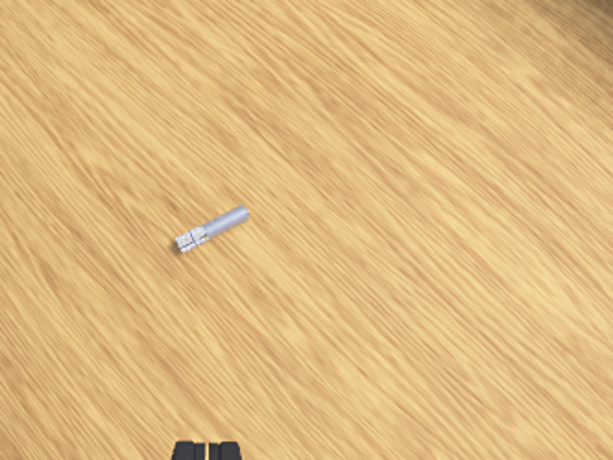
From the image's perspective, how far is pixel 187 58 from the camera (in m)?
0.389

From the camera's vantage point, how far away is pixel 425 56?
387 millimetres

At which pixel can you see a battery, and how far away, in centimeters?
(213, 228), 34.8 centimeters

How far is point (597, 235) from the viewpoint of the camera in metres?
0.355

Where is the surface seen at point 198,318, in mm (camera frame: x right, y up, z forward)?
(-61, -51, 345)

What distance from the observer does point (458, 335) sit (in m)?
0.342

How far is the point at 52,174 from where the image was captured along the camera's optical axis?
36.8 cm

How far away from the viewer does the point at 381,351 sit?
13.38 inches

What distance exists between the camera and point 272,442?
0.327 metres

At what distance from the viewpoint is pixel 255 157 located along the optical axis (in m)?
0.370
